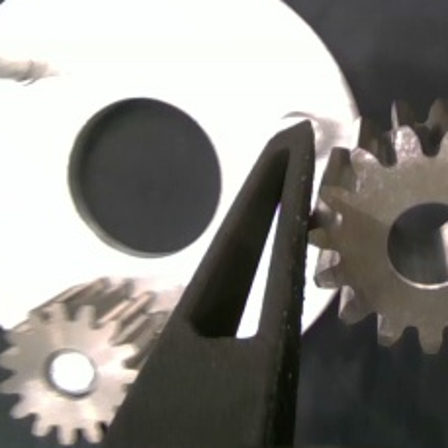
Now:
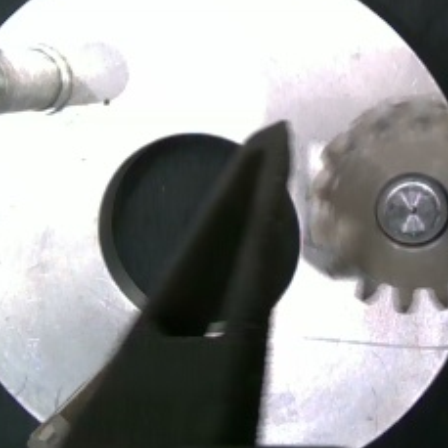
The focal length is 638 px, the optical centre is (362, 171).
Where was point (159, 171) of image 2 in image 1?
[114, 129]
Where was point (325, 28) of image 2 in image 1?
[243, 13]
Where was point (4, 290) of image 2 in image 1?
out of view
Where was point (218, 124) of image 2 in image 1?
[161, 89]
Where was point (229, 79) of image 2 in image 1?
[170, 54]
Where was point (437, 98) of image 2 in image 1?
[331, 65]
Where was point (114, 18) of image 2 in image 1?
[79, 8]
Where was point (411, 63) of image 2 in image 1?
[310, 38]
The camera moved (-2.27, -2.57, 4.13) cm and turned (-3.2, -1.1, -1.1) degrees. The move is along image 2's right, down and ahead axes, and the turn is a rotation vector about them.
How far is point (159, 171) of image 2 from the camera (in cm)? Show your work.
In image 1: (114, 129)
Lens distortion: small
With the camera's turn undone = (114, 129) rotated by (3.2, 1.1, 1.1) degrees = (128, 89)
Shift in y = 89 - 171 = -82 px
Pixels from centre = 89 - 171 = -82 px
Depth = (focal length · move down - pixels from centre · move ahead) / shift = (638 · (-2.57) - (-82) · 4.13) / (-82) = (-1639.66 - (-338.66)) / (-82) = -1301 / (-82) = 15.9 cm
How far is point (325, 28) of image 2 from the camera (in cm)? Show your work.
In image 1: (243, 13)
Lens distortion: small
With the camera's turn undone = (243, 13) rotated by (3.2, 1.1, 1.1) degrees = (257, -27)
Shift in x = 257 - 325 = -68 px
Pixels from centre = 257 - 362 = -105 px
Depth = (focal length · move right - pixels from centre · move ahead) / shift = (638 · (-2.27) - (-105) · 4.13) / (-68) = (-1448.26 - (-433.65)) / (-68) = -1014.61 / (-68) = 14.9 cm
